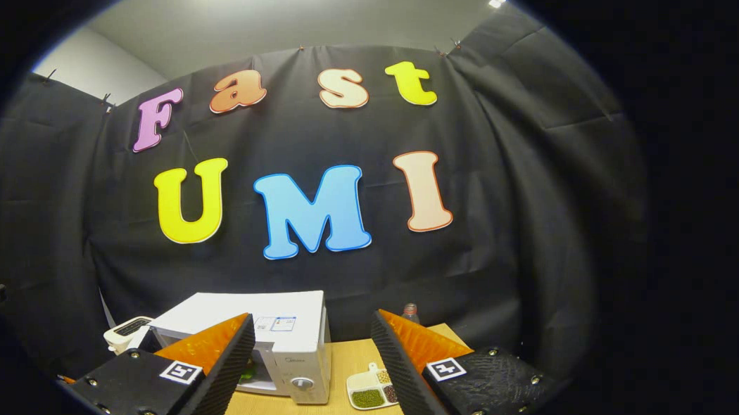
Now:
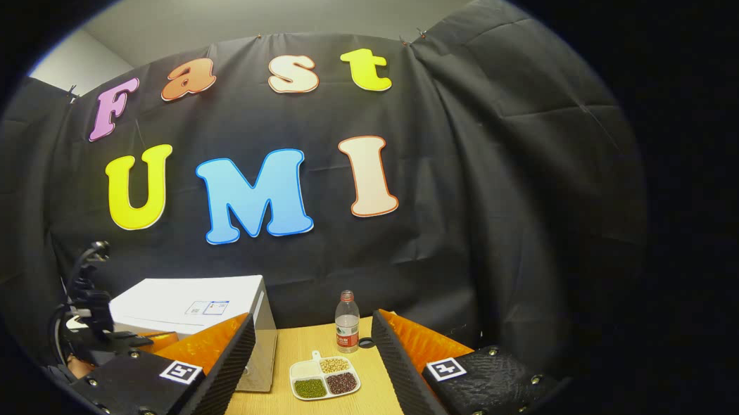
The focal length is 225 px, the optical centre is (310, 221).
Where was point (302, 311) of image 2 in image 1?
[357, 324]
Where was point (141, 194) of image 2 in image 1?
[194, 208]
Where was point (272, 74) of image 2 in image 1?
[323, 89]
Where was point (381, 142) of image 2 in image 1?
[433, 157]
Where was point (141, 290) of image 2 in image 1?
[192, 304]
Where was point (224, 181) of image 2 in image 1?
[283, 196]
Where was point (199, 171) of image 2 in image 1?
[257, 187]
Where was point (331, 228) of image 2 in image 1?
[388, 243]
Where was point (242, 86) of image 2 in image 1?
[294, 99]
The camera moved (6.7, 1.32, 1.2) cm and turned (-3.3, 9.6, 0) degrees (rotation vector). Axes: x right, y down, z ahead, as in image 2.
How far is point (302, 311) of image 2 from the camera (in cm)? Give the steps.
In image 1: (357, 324)
Lens distortion: too large to triangulate
Depth ≈ 66.9 cm
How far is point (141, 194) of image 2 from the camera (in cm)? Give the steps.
In image 1: (194, 208)
Lens distortion: too large to triangulate
Depth ≈ 58.8 cm
